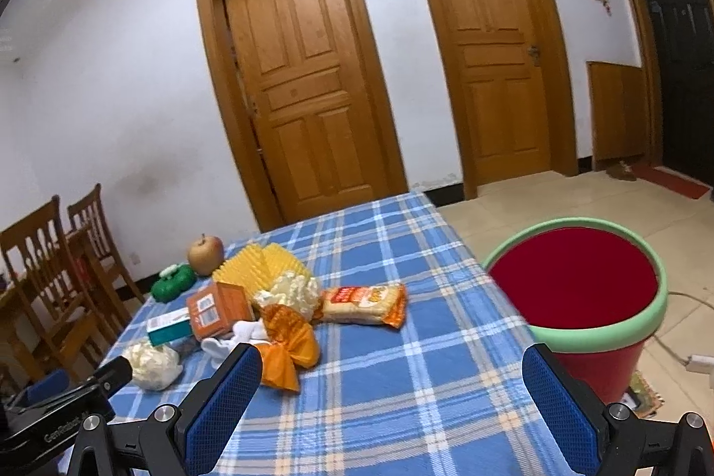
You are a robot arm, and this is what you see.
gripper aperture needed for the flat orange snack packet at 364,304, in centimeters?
The flat orange snack packet at 364,304 is approximately 3.6 cm in width.
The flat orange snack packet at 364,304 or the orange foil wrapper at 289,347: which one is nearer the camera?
In the depth comparison of the flat orange snack packet at 364,304 and the orange foil wrapper at 289,347, the closer one is the orange foil wrapper.
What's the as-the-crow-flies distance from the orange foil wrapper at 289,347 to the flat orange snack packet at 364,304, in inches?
The orange foil wrapper at 289,347 and the flat orange snack packet at 364,304 sit about 3.1 in from each other.
